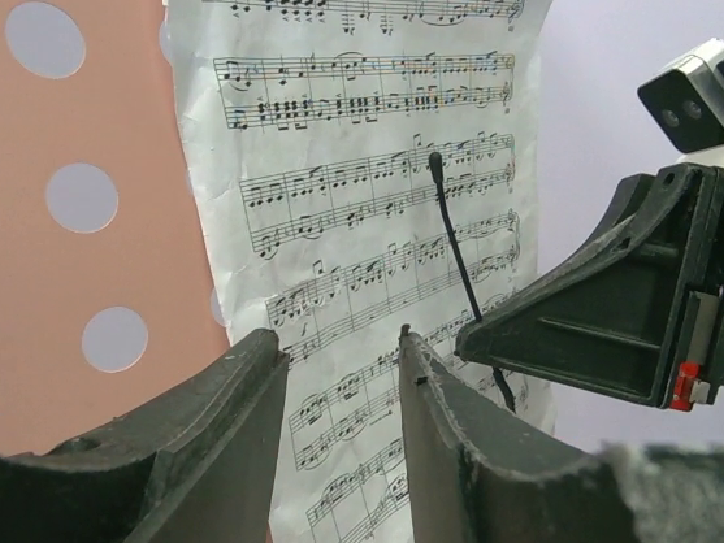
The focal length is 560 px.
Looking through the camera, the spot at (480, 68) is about 0.284 m away.
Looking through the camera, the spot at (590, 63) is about 0.585 m away.
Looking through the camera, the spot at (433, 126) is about 0.273 m away.
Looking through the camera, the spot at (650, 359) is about 0.227 m away.
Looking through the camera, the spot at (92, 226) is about 0.155 m away.
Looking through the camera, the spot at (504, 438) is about 0.077 m away.
